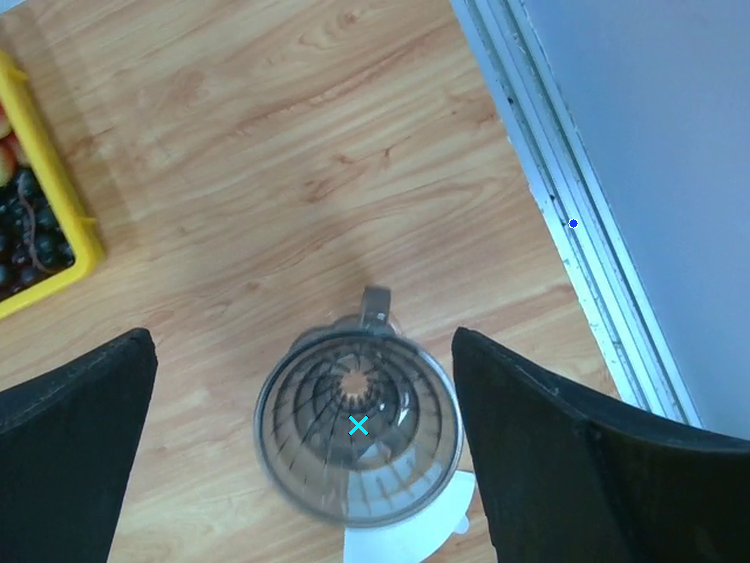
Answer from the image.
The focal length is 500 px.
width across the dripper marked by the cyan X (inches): 4.0
